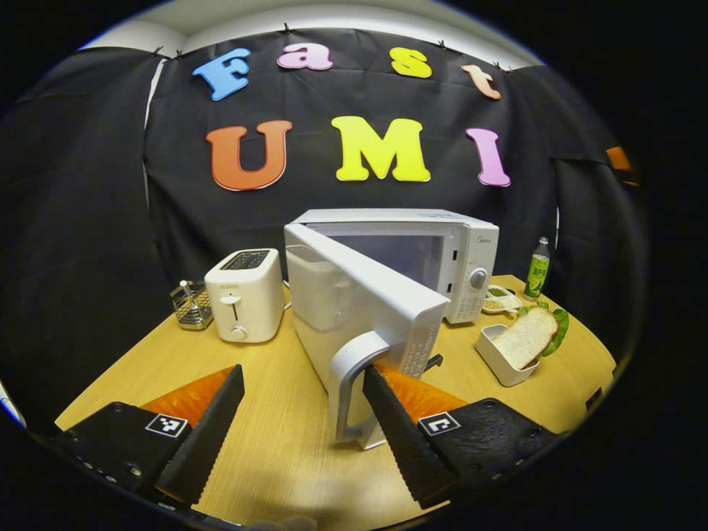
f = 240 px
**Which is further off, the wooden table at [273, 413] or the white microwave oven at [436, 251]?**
The white microwave oven

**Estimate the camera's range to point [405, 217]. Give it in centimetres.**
41.0 cm

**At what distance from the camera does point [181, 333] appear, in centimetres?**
38.4 cm

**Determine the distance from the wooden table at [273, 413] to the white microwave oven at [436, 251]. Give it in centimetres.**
42.8 cm

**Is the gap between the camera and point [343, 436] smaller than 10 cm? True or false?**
False

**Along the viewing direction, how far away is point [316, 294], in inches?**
10.1 in

